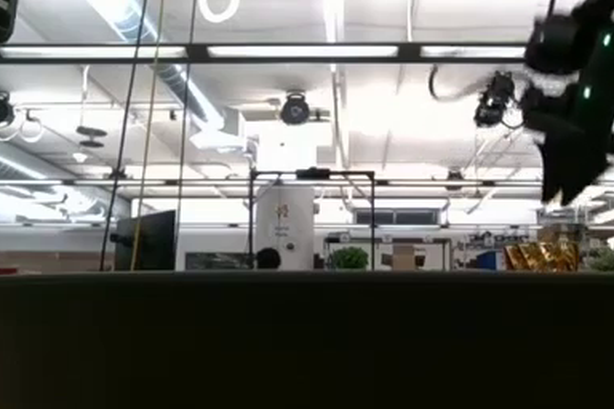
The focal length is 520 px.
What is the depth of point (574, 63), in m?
0.64
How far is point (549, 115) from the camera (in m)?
0.56
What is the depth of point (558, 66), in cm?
64.0
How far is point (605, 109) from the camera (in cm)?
59.1
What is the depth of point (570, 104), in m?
0.61
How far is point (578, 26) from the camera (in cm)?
61.0
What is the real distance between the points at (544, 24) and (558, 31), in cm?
2.6
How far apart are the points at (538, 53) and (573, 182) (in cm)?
16.7
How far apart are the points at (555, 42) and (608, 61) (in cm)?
7.3
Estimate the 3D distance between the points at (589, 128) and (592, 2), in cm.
13.9
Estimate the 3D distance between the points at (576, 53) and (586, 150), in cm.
11.8
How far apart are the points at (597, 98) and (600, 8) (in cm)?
9.7
